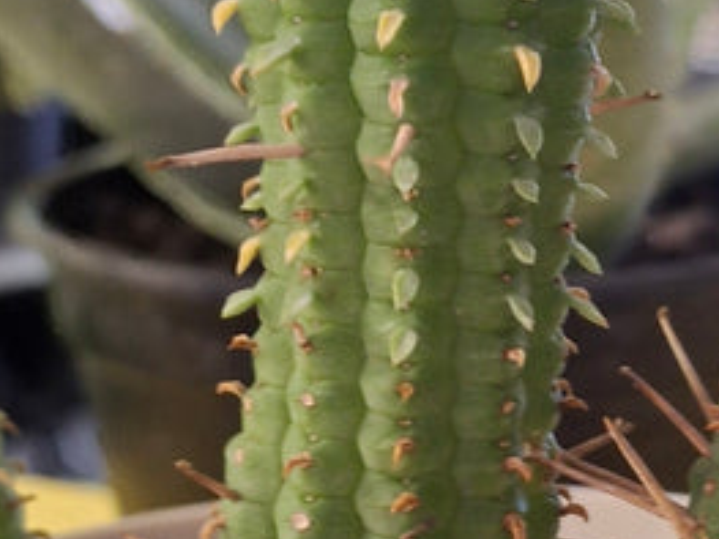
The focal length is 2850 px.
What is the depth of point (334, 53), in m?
0.209
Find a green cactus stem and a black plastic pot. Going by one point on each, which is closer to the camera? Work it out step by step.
Green cactus stem: at (397, 209), depth ≈ 21.0 cm
Black plastic pot: at (138, 324), depth ≈ 37.8 cm
Comparison: 21.0 < 37.8
Answer: green cactus stem
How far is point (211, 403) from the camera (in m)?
0.379
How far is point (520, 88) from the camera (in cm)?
20.8
